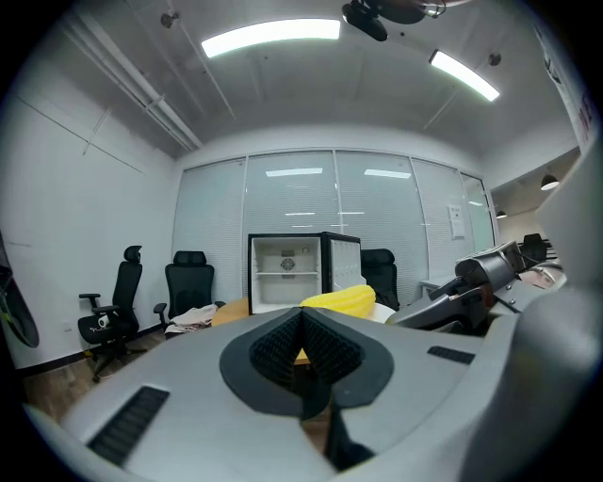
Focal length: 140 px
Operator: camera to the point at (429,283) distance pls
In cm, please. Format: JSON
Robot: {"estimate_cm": 116.2}
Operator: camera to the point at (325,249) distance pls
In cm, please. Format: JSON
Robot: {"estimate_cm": 70.1}
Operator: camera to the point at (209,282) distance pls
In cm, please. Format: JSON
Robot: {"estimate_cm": 129.6}
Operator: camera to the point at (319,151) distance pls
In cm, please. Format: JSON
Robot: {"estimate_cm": 156.5}
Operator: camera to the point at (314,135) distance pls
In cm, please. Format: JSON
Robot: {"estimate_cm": 160.4}
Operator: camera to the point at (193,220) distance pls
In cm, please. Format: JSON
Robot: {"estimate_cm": 151.6}
